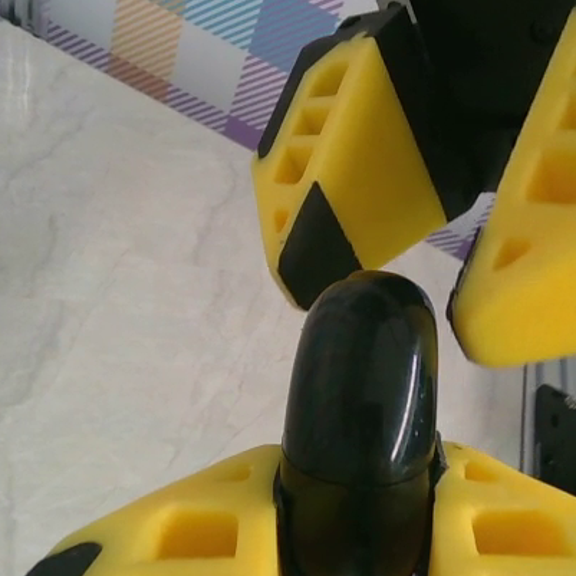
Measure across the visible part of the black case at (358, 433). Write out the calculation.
Real size: about 2.0 cm
Opposite edges: (285, 426), (436, 442)
Size in pixels = sqrt((436 - 285)^2 + (442 - 426)^2) = 152 px
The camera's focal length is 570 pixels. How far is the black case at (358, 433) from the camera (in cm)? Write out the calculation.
Depth = focal length * real size / size in pixels = 570 * 2.0 / 152 = 7.5 cm
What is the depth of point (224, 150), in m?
0.653
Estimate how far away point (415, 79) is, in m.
0.144
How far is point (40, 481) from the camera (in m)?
0.334
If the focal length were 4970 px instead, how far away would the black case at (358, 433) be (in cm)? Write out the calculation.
Depth = focal length * real size / size in pixels = 4970 * 2.0 / 152 = 65.4 cm
